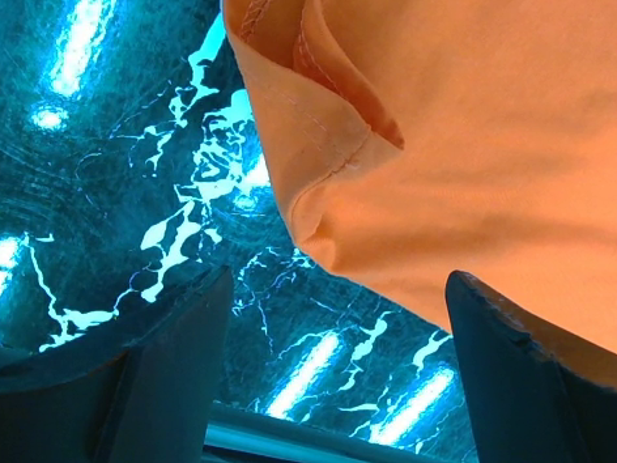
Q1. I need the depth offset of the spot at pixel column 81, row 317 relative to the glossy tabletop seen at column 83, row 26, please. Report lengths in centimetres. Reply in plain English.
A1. It's 6.7 cm farther away.

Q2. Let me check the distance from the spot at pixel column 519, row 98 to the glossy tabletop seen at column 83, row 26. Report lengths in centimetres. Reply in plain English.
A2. Roughly 15.2 cm.

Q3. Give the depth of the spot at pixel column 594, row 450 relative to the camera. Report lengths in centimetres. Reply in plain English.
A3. Roughly 6.3 cm.

